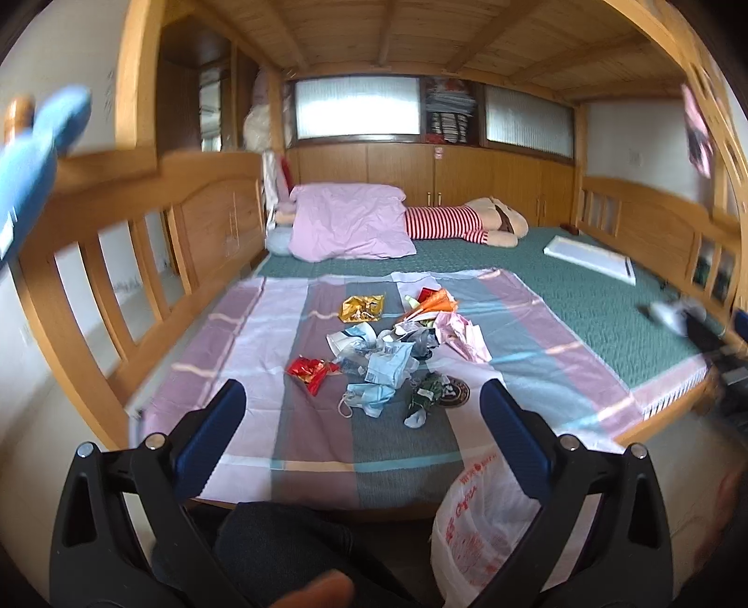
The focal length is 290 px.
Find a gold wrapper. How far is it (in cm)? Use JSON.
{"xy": [361, 307], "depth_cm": 67.6}
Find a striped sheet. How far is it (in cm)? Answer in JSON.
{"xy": [262, 328], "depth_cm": 67.1}
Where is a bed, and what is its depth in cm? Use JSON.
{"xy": [585, 304], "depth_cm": 71.0}
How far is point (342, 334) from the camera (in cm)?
58.8
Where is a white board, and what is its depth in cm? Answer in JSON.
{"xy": [592, 257], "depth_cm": 108.1}
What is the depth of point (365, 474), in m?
0.343
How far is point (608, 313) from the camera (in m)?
0.654
